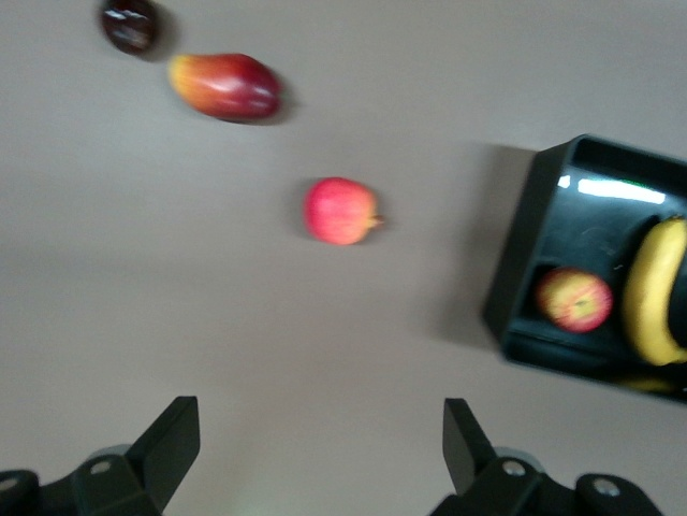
- depth of the spot at pixel column 146, row 60: 475 mm
- foreground pick, the spot at pixel column 455, row 470 vs the spot at pixel column 464, row 358: the spot at pixel column 455, row 470
- distance camera to the spot at pixel column 578, row 63: 472 mm
- 3D distance between the spot at pixel column 464, row 358 and the spot at pixel column 578, row 63: 378 mm
- the spot at pixel column 552, row 160 observed depth: 432 mm
- Euclidean the spot at pixel column 455, row 470–the spot at pixel column 552, row 160: 389 mm
- the spot at pixel column 244, row 144 distance from viewpoint: 493 mm
